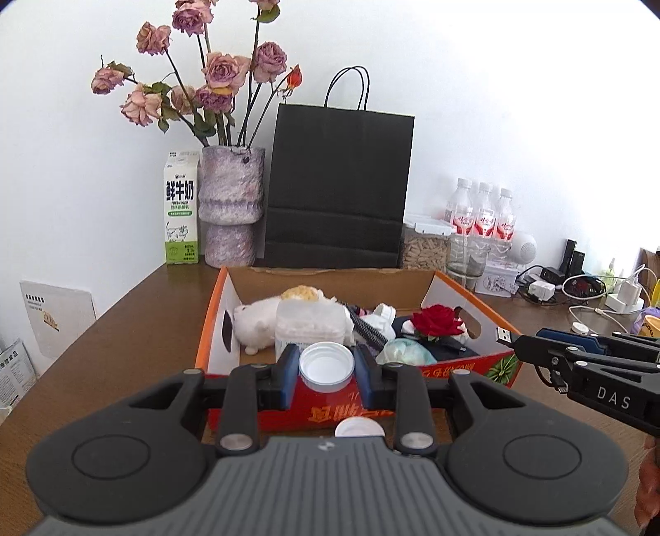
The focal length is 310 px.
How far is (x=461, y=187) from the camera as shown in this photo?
0.62 metres

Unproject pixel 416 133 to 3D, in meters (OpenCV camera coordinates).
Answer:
(0.195, -0.316, 0.611)

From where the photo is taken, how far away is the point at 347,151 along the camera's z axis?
1.728 feet

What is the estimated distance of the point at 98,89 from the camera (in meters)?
0.37

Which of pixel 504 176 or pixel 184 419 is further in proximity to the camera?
pixel 504 176

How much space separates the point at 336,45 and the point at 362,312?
0.57 metres

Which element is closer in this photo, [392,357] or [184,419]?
[184,419]

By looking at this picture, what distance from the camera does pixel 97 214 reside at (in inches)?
25.51

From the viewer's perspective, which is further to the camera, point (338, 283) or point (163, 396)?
point (338, 283)

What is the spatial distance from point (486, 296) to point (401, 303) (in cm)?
23.5

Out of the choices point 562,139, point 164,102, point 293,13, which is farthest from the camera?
point 562,139

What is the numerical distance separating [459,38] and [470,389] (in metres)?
0.79

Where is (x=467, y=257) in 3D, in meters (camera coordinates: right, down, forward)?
(0.269, -0.036, 0.552)

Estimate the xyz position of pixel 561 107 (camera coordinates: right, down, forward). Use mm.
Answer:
(641, -463, 565)

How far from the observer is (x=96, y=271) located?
2.312ft

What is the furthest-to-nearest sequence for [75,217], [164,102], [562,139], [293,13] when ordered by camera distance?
[75,217]
[562,139]
[293,13]
[164,102]

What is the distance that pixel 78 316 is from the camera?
753mm

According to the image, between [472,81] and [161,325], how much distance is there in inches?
31.44

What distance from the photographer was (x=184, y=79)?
0.55 metres

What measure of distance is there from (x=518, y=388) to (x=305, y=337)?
275mm

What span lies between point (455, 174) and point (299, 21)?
506 mm

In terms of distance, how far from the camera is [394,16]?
50.3cm

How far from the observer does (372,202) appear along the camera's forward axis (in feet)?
1.82
